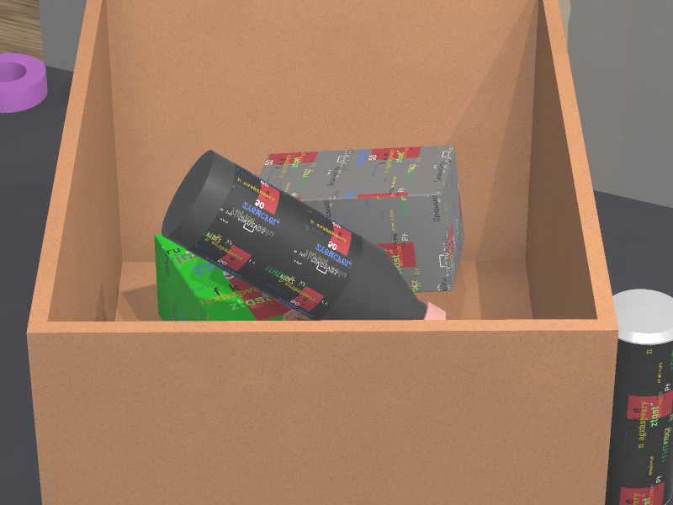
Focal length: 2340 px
which of the bottle seen at <286, 247> and the point at <52, 130> does the camera see from farther away
[a] the bottle seen at <286, 247> [b] the point at <52, 130>
b
Find the distance between the can seen at <642, 401> and the camera.
[a] 555 centimeters [b] 135 centimeters [c] 274 centimeters
b
which of the point at <606, 267> and the point at <275, 157> does the camera see from farther away
[a] the point at <606, 267> [b] the point at <275, 157>
b
Which has the larger depth value, the point at <547, 497> or the point at <421, 10>?
[a] the point at <547, 497> [b] the point at <421, 10>
b
Please determine how far apart the can seen at <642, 401> and the bottle seen at <286, 247> are.
[a] 40 centimeters [b] 7 centimeters [c] 13 centimeters [d] 22 centimeters
d
